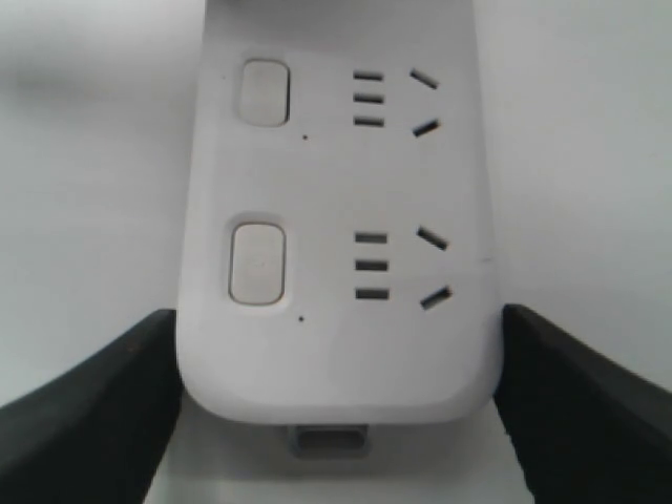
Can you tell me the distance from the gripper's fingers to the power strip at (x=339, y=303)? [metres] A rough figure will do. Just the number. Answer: 0.02
